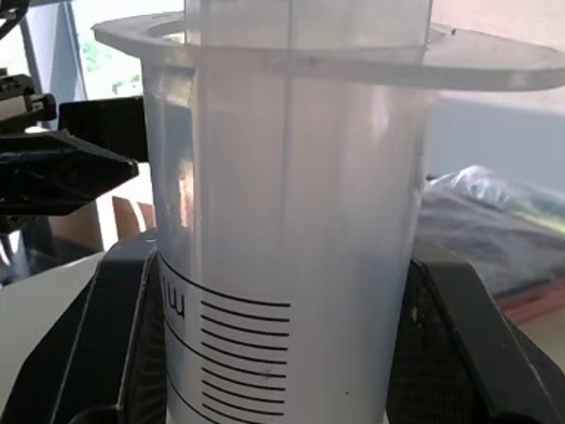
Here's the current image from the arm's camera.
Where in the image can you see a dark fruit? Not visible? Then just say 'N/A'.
N/A
Tell me how far into the scene pixel (x=188, y=3) sits, measured from the camera. A rough figure will do.
67 mm
how far away is pixel (x=463, y=251) from the camera in this shot
A rough figure will do.
524 mm
What depth would a depth sensor at the camera report for the barrel at (x=283, y=317)? A rough figure will do. Not visible? Then just say 'N/A'.
70 mm
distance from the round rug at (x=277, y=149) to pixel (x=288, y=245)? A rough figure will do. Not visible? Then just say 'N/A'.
N/A
